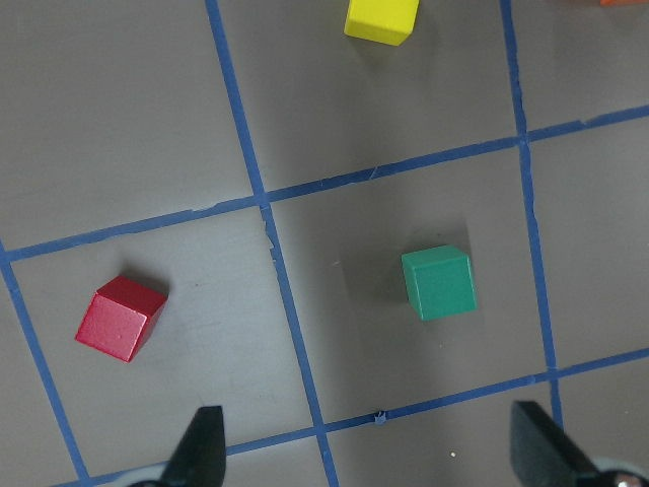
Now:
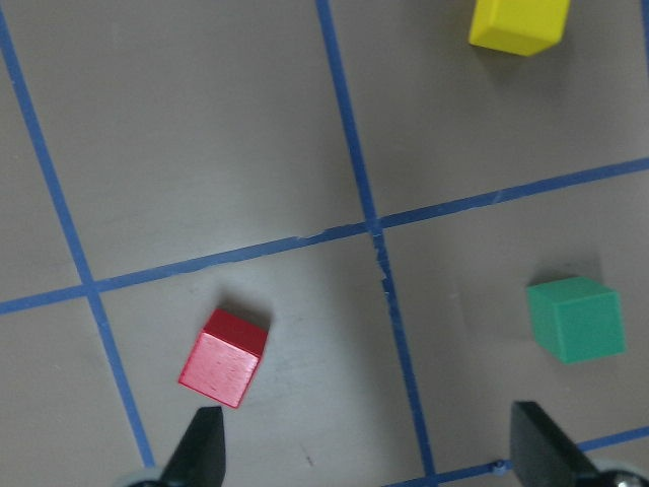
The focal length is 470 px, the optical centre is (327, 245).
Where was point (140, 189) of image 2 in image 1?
[43, 164]
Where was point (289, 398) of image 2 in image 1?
[189, 356]
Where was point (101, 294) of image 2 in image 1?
[12, 263]
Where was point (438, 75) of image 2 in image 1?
[315, 62]
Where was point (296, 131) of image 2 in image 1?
[186, 112]
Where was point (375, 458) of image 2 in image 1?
[270, 410]
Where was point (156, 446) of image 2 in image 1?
[66, 402]
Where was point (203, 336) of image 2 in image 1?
[97, 298]
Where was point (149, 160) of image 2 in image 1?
[50, 138]
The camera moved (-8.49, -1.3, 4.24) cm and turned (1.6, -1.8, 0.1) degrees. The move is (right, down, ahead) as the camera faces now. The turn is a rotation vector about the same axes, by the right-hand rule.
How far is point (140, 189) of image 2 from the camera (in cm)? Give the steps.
Same point in image 1: (43, 164)
Lens distortion: small
With the camera's turn undone = (43, 164) rotated by (-1.6, 1.8, -0.1) degrees = (64, 179)
Shift in x = 64 - 140 = -76 px
Pixels from centre = 64 - 327 = -263 px
Depth = (focal length × move right - pixels from centre × move ahead) / shift = (470 × (-8.49) - (-263) × 4.24) / (-76) = (-3990.3 - (-1115.12)) / (-76) = -2875.18 / (-76) = 37.8 cm
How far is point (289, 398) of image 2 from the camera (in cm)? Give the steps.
Same point in image 1: (189, 356)
Lens distortion: small
With the camera's turn undone = (189, 356) rotated by (-1.6, 1.8, -0.1) degrees = (204, 369)
Shift in x = 204 - 289 = -85 px
Pixels from centre = 204 - 327 = -123 px
Depth = (focal length × move right - pixels from centre × move ahead) / shift = (470 × (-8.49) - (-123) × 4.24) / (-85) = (-3990.3 - (-521.52)) / (-85) = -3468.78 / (-85) = 40.8 cm
